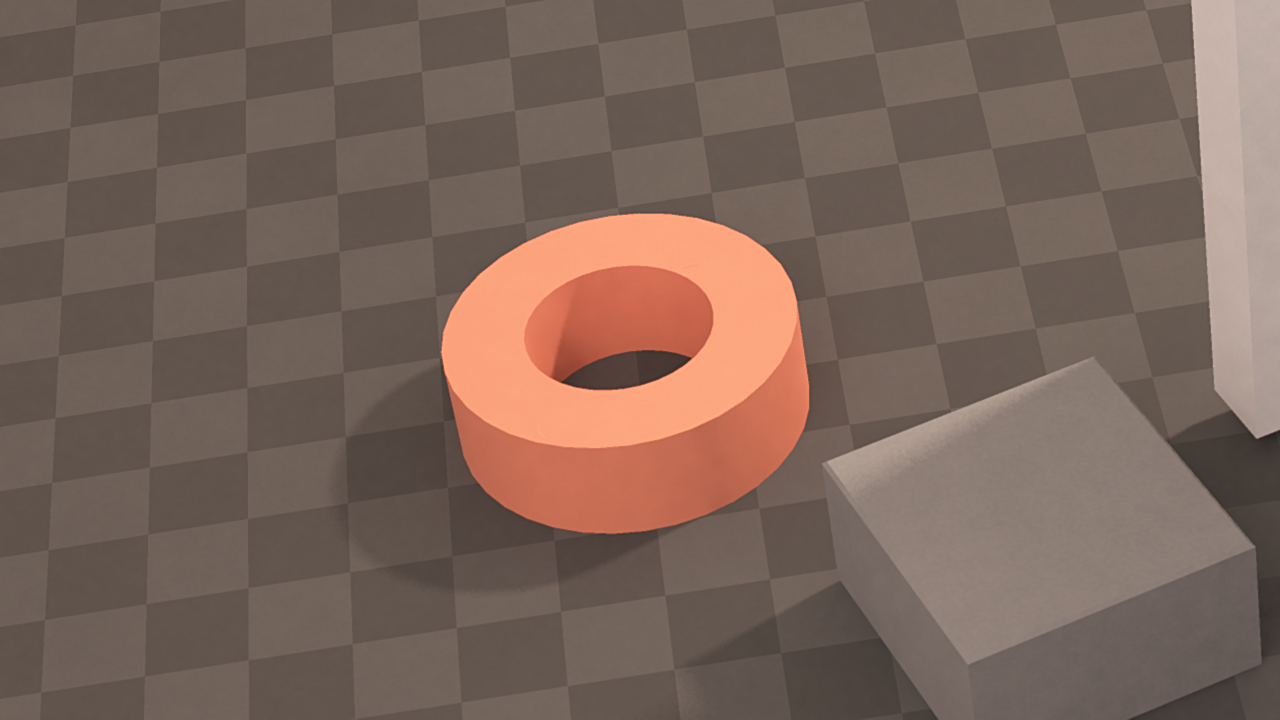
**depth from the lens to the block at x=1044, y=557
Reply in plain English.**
The picture puts the block at x=1044, y=557 at a depth of 23.6 in.

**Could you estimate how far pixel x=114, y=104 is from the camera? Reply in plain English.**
The z-distance from the camera to pixel x=114, y=104 is 30.2 in.

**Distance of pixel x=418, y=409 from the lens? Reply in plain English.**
Pixel x=418, y=409 sits 27.0 in from the camera.

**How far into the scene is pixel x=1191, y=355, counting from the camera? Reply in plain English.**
In this image, the depth of pixel x=1191, y=355 is roughly 26.4 in.

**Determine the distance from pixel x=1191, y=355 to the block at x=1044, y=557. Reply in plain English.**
Between pixel x=1191, y=355 and the block at x=1044, y=557, the distance is 3.2 in.

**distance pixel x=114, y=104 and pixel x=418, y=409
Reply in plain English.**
Straight-line distance, pixel x=114, y=104 to pixel x=418, y=409: 4.6 in.

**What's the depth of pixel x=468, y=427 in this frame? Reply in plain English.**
In this image, the depth of pixel x=468, y=427 is roughly 26.0 in.

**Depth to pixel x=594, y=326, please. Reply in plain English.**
From where the picture was taken, pixel x=594, y=326 is about 27.0 in away.

